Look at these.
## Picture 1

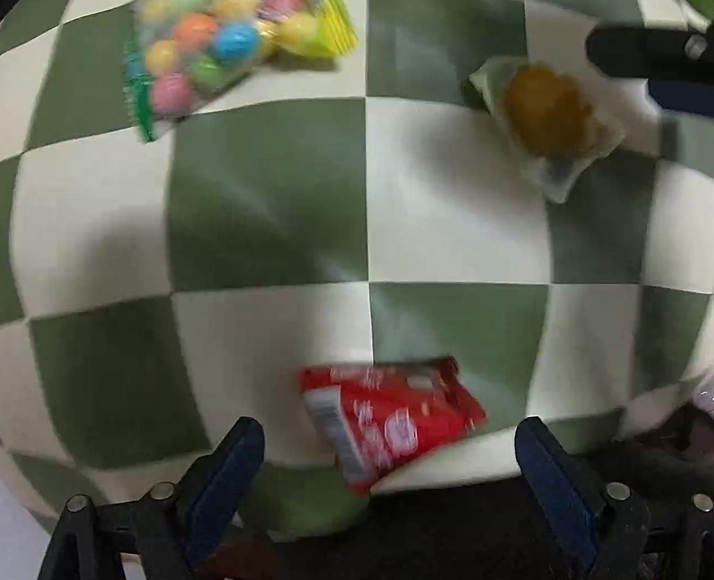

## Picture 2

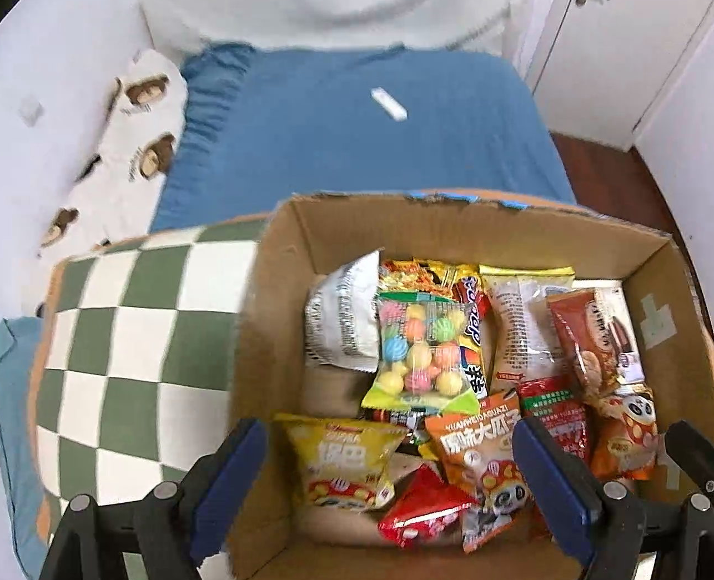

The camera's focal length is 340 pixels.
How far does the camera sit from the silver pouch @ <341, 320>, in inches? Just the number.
9.1
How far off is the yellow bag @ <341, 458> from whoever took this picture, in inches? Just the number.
7.4
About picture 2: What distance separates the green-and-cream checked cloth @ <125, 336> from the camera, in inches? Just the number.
10.9
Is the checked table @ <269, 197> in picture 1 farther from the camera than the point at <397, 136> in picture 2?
nope
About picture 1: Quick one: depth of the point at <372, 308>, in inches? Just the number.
6.3
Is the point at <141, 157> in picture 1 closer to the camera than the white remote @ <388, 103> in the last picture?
yep
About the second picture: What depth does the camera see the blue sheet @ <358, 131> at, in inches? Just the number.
34.8
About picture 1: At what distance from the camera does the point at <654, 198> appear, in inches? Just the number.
6.3
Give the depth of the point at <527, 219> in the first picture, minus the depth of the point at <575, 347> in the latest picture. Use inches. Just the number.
-2.1
